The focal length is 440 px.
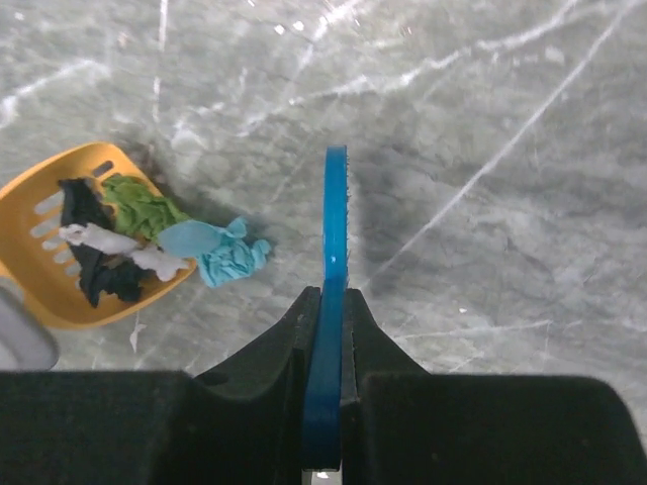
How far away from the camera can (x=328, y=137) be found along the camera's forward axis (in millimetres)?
235

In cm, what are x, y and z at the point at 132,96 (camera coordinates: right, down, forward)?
(-11.4, -8.8, 26.8)

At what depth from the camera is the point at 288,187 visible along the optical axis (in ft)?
0.835

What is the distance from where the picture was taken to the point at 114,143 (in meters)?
0.286

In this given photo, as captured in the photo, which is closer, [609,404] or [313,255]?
[609,404]

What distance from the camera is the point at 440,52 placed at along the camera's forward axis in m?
0.201

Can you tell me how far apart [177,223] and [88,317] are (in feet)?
0.331

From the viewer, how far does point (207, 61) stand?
24.4 centimetres

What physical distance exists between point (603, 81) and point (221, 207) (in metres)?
0.212

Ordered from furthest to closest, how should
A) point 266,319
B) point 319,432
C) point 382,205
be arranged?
1. point 266,319
2. point 382,205
3. point 319,432

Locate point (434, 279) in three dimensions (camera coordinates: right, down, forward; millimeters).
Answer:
(62, 21, 244)

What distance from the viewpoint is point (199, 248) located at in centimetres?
26.0

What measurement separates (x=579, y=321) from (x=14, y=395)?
9.80 inches

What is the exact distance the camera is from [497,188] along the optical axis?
8.42 inches

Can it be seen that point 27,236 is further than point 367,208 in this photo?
Yes

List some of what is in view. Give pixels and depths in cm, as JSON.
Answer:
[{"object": "scoop", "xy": [14, 263], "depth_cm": 28.6}, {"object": "flat blue brush", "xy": [335, 222], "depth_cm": 14.5}, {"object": "teal scrap", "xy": [216, 253], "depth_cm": 26.3}]

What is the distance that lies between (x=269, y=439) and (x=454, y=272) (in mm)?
192

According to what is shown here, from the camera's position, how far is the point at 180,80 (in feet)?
0.833
